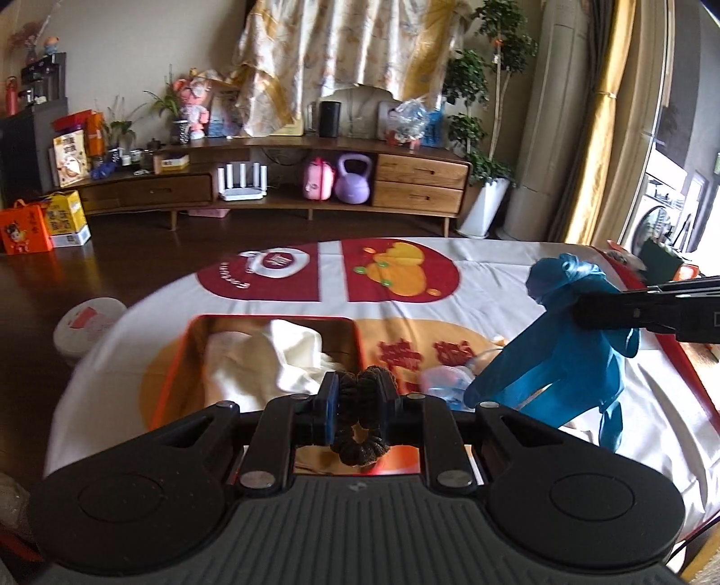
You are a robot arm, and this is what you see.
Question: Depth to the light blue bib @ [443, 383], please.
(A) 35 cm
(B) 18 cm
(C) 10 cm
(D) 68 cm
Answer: A

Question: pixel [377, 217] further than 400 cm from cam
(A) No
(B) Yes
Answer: A

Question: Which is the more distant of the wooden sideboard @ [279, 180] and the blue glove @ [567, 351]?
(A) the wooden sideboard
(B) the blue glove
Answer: A

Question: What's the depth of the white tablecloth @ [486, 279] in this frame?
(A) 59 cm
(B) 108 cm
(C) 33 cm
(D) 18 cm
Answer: A

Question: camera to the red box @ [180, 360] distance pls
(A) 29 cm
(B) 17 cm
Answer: A

